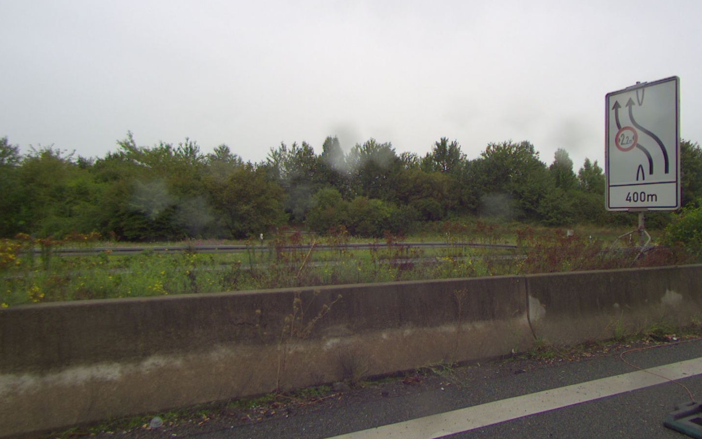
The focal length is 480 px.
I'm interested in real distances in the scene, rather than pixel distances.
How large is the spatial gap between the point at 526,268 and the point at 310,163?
6056 centimetres

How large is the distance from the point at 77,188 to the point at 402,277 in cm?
3873

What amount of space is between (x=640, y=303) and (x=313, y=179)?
60464mm

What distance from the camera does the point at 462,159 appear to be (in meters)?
63.3

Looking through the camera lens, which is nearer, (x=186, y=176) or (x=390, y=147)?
(x=186, y=176)

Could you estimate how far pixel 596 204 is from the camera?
332 inches

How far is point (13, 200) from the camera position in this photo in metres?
36.7

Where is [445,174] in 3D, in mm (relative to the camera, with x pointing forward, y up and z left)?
(63931, 5778, -12749)

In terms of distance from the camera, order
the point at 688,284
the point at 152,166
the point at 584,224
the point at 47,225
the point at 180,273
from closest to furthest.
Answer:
the point at 688,284
the point at 180,273
the point at 47,225
the point at 152,166
the point at 584,224

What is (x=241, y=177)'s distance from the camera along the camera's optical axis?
118ft

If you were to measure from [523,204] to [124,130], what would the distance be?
4780cm

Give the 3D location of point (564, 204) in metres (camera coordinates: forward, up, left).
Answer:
(58.27, 1.80, -26.19)

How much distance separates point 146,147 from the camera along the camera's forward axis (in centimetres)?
3556

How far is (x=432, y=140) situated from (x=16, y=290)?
235 feet

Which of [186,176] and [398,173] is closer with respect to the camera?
[186,176]

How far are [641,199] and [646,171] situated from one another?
44cm

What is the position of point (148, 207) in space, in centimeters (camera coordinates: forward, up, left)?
(3177, 76, 1329)

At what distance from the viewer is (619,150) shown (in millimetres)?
8162

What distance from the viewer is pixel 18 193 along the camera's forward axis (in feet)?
120

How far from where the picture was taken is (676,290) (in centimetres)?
356

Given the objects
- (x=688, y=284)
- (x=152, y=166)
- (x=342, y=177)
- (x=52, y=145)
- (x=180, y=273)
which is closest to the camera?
(x=688, y=284)

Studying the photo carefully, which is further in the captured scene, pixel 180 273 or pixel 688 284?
pixel 180 273

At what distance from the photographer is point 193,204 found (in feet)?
110
